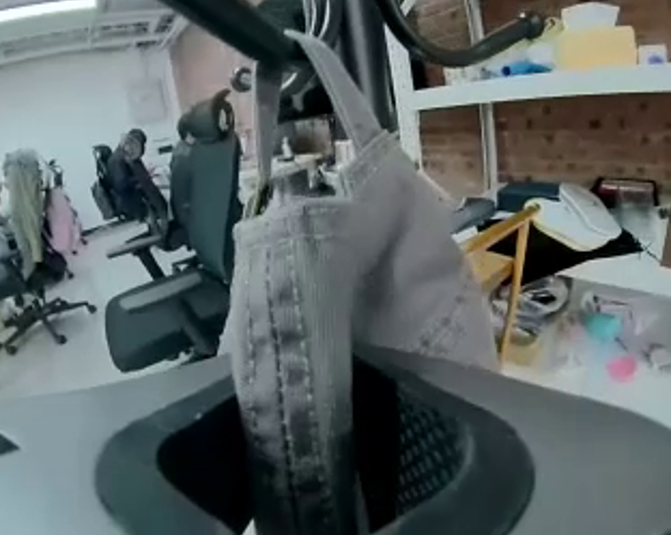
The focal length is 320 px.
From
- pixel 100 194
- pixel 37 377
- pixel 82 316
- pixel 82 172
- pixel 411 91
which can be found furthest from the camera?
pixel 82 172

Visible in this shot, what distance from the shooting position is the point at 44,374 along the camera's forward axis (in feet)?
4.614

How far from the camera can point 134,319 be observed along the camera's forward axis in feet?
3.417

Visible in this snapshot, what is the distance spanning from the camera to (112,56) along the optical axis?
325.4 cm

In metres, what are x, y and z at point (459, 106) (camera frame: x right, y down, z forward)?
(0.572, -0.703, 1.289)

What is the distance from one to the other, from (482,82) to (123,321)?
133.6 cm

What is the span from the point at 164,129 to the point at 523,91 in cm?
485.0

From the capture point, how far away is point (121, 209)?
277.7 centimetres

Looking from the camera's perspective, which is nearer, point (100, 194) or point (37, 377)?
point (37, 377)

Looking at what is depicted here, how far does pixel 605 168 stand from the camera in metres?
0.994

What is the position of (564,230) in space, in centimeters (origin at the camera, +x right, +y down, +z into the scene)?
(56.2, -6.6, 70.9)

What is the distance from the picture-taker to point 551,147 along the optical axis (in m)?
1.107

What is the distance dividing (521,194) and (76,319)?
2.618m

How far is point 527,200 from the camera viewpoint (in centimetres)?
89.0

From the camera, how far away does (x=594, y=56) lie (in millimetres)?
473

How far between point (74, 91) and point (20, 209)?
313.6 cm

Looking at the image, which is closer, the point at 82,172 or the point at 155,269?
the point at 155,269
